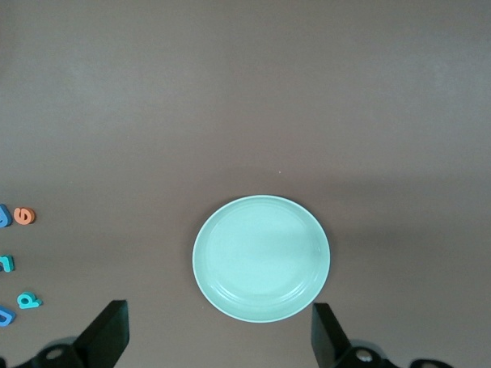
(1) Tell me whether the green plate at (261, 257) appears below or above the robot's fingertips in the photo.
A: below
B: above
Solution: B
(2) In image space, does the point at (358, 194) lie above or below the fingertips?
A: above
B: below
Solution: A
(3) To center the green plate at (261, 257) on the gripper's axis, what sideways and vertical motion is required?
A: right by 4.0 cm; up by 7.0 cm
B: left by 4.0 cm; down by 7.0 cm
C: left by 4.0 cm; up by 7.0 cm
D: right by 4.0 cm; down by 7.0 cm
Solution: D
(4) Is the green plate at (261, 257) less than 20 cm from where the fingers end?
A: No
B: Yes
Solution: A
